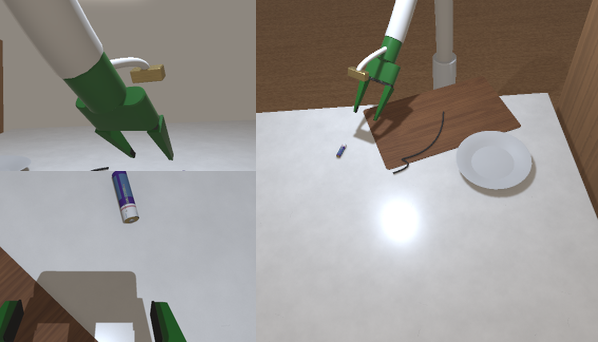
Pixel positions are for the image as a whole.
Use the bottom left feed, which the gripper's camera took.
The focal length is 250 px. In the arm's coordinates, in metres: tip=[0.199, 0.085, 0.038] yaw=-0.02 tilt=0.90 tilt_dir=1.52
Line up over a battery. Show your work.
Battery: at (125, 196)
Spot straight below the gripper: (89, 315)
Offset right in the image: about 0.028 m
Offset up in the image: about 0.100 m
Image right, in the arm's axes = (cos(yaw), sin(yaw)) = (cos(-0.02), sin(-0.02)) = (1.000, -0.020)
Image up, in the arm's axes = (-sin(yaw), cos(yaw)) = (0.020, 1.000)
Move = offset right * image right + offset up * image up = 0.028 * (1.000, -0.020) + 0.100 * (0.020, 1.000) = (0.030, 0.099) m
New position = tip + move = (0.199, 0.085) + (0.030, 0.099) = (0.229, 0.184) m
Distance to move = sqrt(0.030^2 + 0.099^2) = 0.103 m
Lined up to begin with (within 0.02 m)? 0.103 >= 0.02, so no
